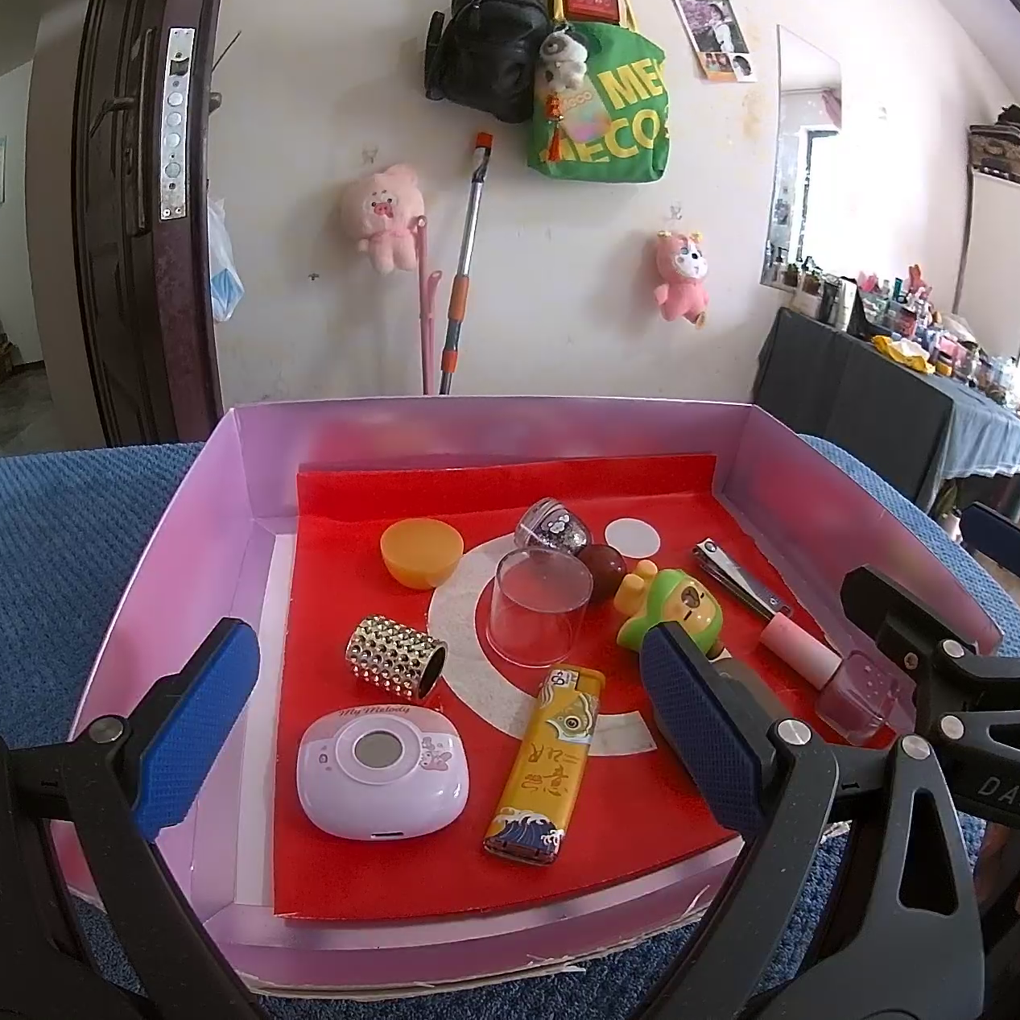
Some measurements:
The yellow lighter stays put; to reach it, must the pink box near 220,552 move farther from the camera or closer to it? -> closer
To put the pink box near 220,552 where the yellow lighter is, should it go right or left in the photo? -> right
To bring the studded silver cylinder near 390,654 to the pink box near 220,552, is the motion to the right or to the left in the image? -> left
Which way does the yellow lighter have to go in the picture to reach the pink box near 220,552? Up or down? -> up
